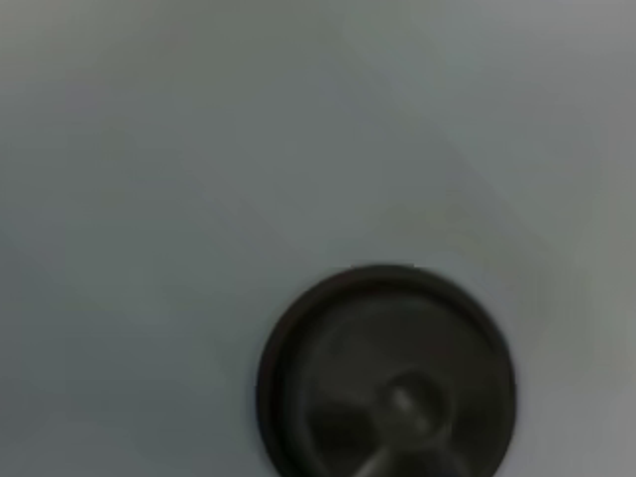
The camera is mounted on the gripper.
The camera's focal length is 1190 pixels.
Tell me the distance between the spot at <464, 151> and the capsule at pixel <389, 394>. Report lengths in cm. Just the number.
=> 3
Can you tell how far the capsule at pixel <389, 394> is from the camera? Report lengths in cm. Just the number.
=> 15
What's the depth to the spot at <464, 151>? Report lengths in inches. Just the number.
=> 6
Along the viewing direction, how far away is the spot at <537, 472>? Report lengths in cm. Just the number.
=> 16
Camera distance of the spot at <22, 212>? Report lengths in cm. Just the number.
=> 15
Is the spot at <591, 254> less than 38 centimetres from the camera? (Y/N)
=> Y.
